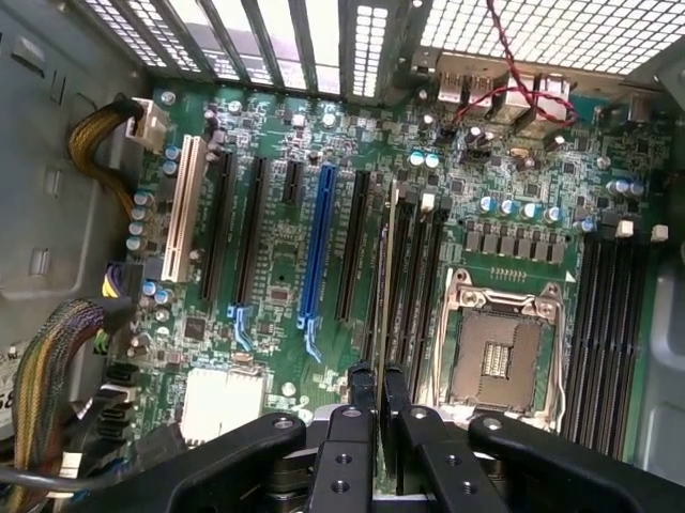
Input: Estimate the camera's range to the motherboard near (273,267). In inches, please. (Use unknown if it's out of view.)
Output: approximately 10.1 inches
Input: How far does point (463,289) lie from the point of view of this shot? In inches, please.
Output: approximately 9.9 inches
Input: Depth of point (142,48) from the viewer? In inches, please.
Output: approximately 8.9 inches
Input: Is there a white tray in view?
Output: no
